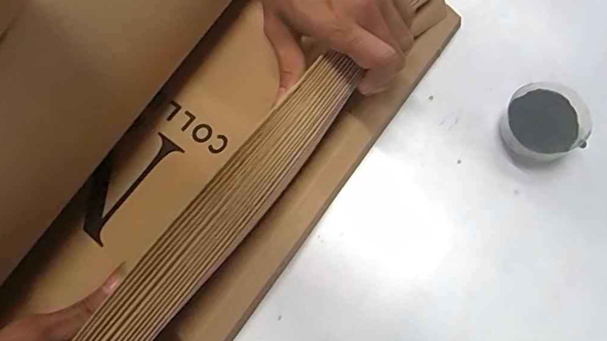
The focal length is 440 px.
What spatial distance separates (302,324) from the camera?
1.153 ft

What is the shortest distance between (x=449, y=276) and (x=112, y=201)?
28.1 centimetres

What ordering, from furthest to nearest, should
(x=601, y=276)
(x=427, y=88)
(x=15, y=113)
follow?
(x=427, y=88) → (x=601, y=276) → (x=15, y=113)

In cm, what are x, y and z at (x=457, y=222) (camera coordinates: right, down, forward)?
(12.8, 4.3, 35.3)

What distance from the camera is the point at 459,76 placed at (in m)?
0.382

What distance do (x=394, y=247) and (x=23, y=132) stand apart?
10.71 inches

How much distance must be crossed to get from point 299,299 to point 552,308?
0.638 ft

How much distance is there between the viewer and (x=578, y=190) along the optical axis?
34.2 centimetres

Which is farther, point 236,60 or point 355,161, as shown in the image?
point 236,60

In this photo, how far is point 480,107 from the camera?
36.6 cm

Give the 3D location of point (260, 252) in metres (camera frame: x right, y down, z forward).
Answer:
(-0.031, 0.062, 0.346)

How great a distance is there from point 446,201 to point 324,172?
0.106 m

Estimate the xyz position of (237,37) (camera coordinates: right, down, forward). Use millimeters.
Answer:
(-59, -121, 395)

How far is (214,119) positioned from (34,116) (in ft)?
0.422

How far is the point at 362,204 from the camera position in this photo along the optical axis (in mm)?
367

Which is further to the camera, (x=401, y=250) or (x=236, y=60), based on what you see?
(x=236, y=60)

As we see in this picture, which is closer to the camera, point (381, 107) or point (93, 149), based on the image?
point (93, 149)

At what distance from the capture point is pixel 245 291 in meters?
0.346

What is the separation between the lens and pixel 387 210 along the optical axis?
36.5 centimetres

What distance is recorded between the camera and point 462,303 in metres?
0.336

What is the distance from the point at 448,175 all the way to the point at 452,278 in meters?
0.083

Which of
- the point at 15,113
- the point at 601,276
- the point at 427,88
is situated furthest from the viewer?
the point at 427,88

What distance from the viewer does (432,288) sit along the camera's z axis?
34.4cm
